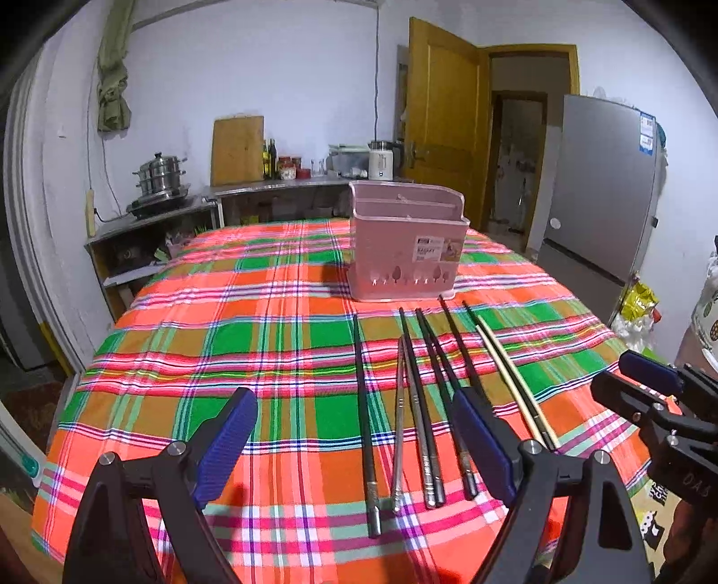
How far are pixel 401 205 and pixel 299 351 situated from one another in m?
0.222

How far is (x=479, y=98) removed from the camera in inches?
57.48

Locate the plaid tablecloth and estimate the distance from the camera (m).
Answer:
(269, 323), 0.302 m

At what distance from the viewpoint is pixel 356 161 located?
1.532m

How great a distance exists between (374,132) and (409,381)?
199.1cm

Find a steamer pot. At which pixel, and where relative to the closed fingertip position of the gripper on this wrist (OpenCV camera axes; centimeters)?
(159,177), offset (-98.1, -71.7, 86.2)

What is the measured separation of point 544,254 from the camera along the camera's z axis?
1.096m

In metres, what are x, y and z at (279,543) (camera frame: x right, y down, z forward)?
(-0.046, 0.138, 0.119)

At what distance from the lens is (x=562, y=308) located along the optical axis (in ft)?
1.146

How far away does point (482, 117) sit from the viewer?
156.8 centimetres

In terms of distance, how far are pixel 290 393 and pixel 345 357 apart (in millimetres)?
68

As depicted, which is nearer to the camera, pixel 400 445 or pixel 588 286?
pixel 400 445

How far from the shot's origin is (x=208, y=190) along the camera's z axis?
124.9 cm

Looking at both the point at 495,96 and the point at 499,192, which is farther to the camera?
the point at 499,192

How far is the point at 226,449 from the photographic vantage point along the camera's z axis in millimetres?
78

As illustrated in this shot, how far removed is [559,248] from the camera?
101.4cm

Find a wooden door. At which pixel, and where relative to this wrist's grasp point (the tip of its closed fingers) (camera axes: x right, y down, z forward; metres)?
(441, 121), offset (0.582, -1.339, 1.340)

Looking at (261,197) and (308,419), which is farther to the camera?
(261,197)

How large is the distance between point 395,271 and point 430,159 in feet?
5.433

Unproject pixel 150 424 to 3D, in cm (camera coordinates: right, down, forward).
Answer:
(-17.4, 9.3, 17.2)

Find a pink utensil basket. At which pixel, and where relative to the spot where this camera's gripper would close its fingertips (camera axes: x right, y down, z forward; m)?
[405,242], offset (0.060, -0.120, 0.189)

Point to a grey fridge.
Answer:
[601, 198]
